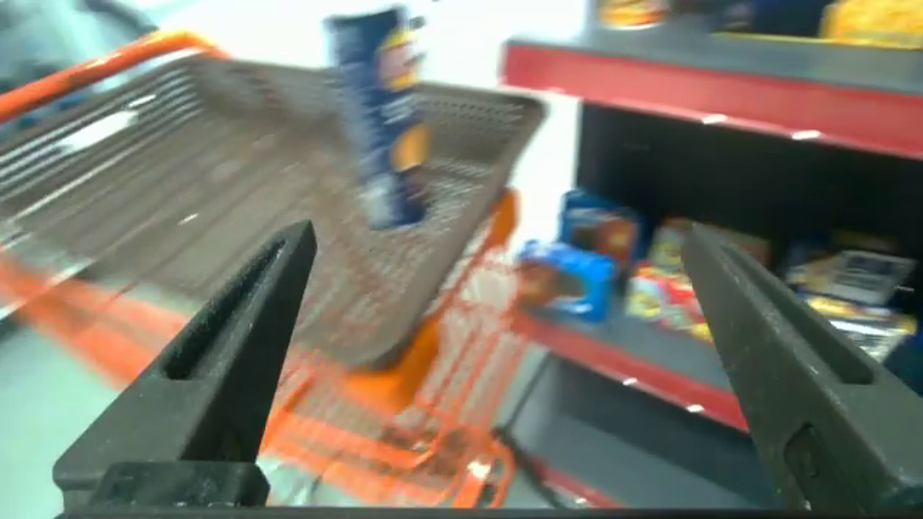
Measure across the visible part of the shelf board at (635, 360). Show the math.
Real size ≈ 9.5 cm
Edge pixels: (626, 383), (651, 325)
Apparent size = sqrt((651 - 626)^2 + (383 - 325)^2) = 63 px
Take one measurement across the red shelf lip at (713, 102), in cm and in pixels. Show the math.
Real size ≈ 4.2 cm
Edge pixels: (710, 122), (719, 71)
Apparent size = sqrt((719 - 710)^2 + (122 - 71)^2) = 52 px
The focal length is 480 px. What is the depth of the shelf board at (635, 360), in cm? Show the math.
Depth = focal length * real size / apparent size = 480 * 9.5 / 63 = 72.4 cm
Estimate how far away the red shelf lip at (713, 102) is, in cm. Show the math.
Depth = focal length * real size / apparent size = 480 * 4.2 / 52 = 38.8 cm
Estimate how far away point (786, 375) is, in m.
0.09
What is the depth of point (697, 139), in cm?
64.9
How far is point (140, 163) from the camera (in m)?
0.61
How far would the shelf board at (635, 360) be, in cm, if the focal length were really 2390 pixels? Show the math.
Depth = focal length * real size / apparent size = 2390 * 9.5 / 63 = 360.4 cm
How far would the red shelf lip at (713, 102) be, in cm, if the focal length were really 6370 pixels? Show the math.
Depth = focal length * real size / apparent size = 6370 * 4.2 / 52 = 514.5 cm
